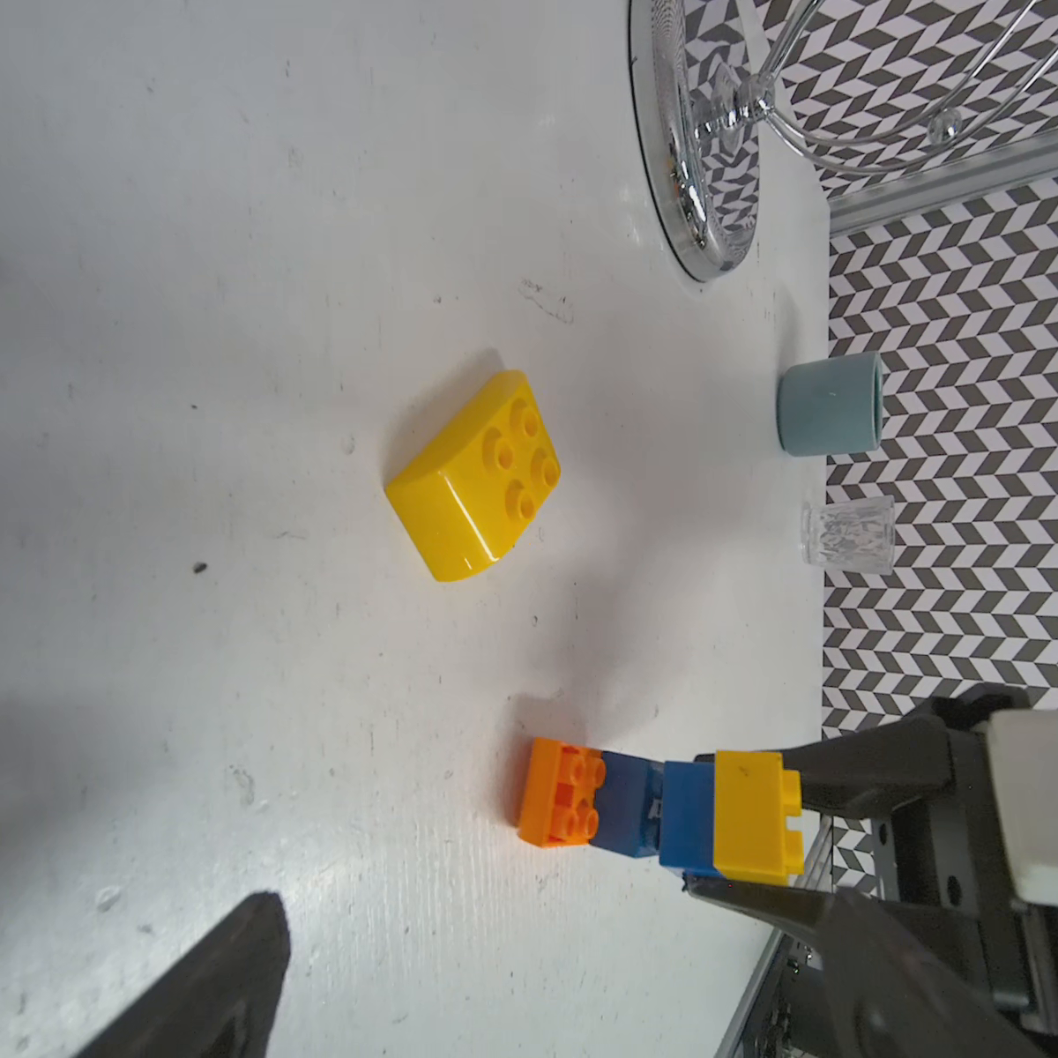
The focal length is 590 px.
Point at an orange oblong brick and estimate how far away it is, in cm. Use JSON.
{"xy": [569, 773], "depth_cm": 20.6}
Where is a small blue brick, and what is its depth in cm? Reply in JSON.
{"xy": [628, 799], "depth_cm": 21.1}
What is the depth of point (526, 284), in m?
0.22
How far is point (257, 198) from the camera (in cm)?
13.3
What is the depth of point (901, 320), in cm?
70.2
